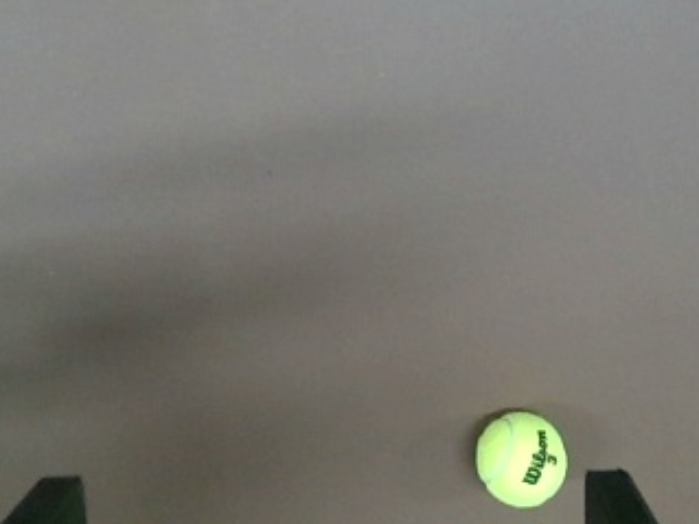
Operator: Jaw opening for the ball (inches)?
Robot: 2.7
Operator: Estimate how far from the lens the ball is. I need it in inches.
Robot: 24.1
